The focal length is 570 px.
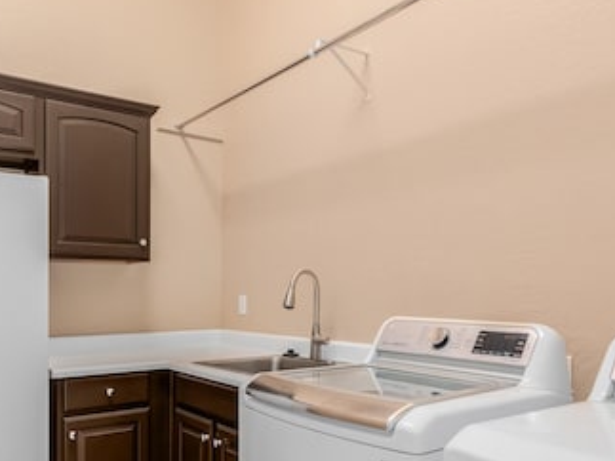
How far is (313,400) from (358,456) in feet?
0.63

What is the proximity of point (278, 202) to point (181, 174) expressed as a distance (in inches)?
28.2

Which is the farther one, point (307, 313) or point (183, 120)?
point (183, 120)

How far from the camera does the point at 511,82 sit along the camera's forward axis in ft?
6.41

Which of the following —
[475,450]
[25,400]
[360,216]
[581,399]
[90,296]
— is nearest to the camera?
[475,450]

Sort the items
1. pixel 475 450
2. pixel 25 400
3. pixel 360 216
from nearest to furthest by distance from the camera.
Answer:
pixel 475 450 → pixel 25 400 → pixel 360 216

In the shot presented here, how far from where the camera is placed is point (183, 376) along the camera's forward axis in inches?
95.5

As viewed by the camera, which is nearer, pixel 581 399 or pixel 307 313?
pixel 581 399

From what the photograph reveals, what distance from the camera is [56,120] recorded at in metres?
2.60

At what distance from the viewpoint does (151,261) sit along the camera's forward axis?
321 centimetres

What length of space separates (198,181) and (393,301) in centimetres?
163

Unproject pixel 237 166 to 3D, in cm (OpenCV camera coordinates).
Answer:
(-42, -36, 338)

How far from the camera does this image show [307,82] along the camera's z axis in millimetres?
2834

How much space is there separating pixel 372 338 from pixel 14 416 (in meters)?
1.42

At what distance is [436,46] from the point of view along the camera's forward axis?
2.21 m

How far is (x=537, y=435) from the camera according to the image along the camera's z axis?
97 centimetres

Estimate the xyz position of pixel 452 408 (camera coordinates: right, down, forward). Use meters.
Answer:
(0.31, 0.39, 1.20)

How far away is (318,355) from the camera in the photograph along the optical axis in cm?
250

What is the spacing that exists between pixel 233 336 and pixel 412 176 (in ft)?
4.97

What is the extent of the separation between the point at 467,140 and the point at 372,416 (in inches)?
47.7

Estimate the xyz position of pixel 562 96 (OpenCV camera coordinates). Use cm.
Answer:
(78, -40, 181)

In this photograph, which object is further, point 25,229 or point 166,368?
point 166,368

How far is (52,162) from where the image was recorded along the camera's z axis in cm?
257
